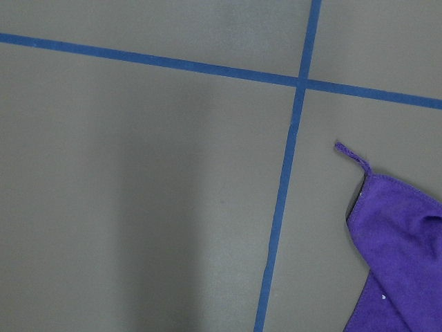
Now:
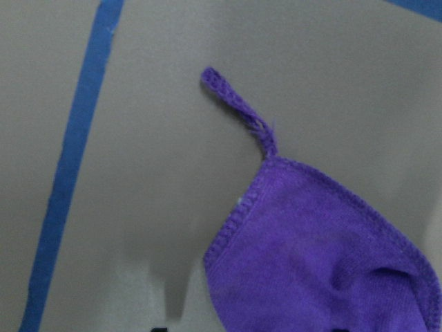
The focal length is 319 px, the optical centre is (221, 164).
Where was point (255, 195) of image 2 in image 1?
[366, 191]
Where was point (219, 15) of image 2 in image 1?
[338, 121]
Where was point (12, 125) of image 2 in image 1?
[258, 178]
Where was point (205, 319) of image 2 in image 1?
[350, 255]
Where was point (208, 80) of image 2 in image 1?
[338, 148]
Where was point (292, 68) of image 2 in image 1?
[371, 136]
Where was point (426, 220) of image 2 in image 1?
out of view
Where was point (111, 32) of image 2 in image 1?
[295, 134]
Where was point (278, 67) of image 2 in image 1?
[365, 137]
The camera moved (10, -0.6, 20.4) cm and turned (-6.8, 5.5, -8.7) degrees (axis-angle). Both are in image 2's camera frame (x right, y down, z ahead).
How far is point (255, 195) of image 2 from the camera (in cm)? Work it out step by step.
Match in image 1: (366, 191)
Lens distortion: small
With the camera's turn undone = (366, 191) rotated by (6.8, -5.5, 8.7) degrees = (327, 171)
Disparity in x = 327 - 255 = 72 px
Pixels from centre = 327 - 221 = 106 px
Depth = (focal length * move right - pixels from centre * move ahead) / disparity = (319 * 10 - 106 * 20.4) / 72 = (3190 - 2162.4) / 72 = 1027.6 / 72 = 14.3 cm
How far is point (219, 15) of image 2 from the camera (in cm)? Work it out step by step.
Match in image 1: (338, 121)
Lens distortion: small
With the camera's turn undone = (338, 121) rotated by (6.8, -5.5, 8.7) degrees = (314, 100)
Disparity in x = 314 - 219 = 95 px
Pixels from centre = 314 - 221 = 93 px
Depth = (focal length * move right - pixels from centre * move ahead) / disparity = (319 * 10 - 93 * 20.4) / 95 = (3190 - 1897.2) / 95 = 1292.8 / 95 = 13.6 cm
